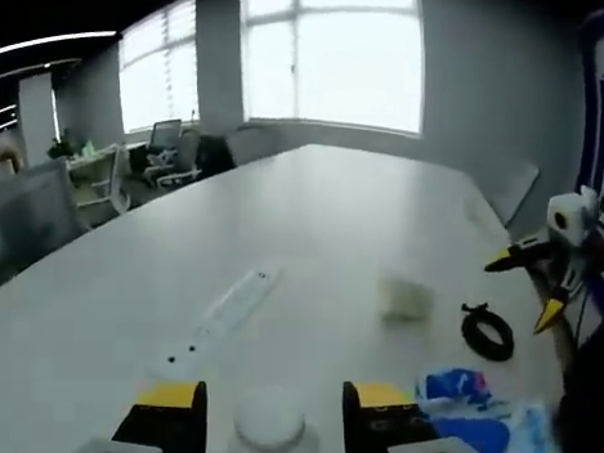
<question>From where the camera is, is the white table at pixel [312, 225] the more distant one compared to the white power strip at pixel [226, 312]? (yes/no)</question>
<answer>Yes</answer>
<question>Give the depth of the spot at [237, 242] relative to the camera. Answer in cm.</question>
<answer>About 58.3 cm.</answer>
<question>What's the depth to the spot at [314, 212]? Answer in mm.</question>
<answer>706 mm, roughly.</answer>
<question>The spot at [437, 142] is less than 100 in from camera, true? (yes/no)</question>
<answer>Yes</answer>
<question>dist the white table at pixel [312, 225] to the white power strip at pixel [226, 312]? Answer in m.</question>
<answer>Best guess: 0.313 m.</answer>
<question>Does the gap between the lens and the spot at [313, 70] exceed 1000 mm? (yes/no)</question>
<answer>Yes</answer>
